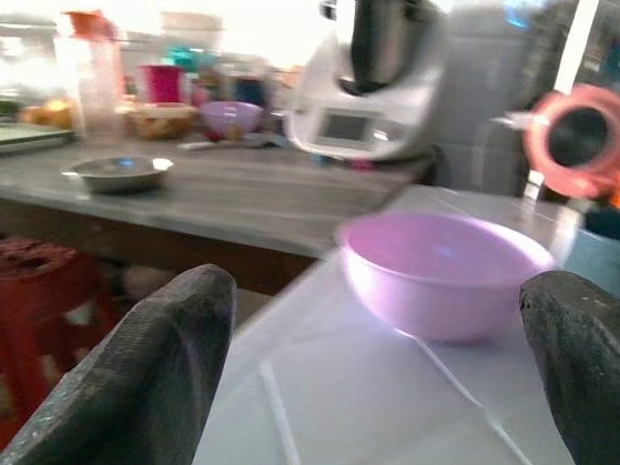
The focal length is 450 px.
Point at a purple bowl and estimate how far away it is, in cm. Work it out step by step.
Pixel: (219, 115)
Edges: (203, 118), (261, 118)
Apparent size = 261 - 203 = 58 px
True size: about 13.2 cm
Distance = focal length * true size / apparent size = 450 * 13.2 / 58 = 102.4 cm
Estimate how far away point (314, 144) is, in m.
0.854
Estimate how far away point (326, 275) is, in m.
0.405
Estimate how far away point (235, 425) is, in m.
0.228
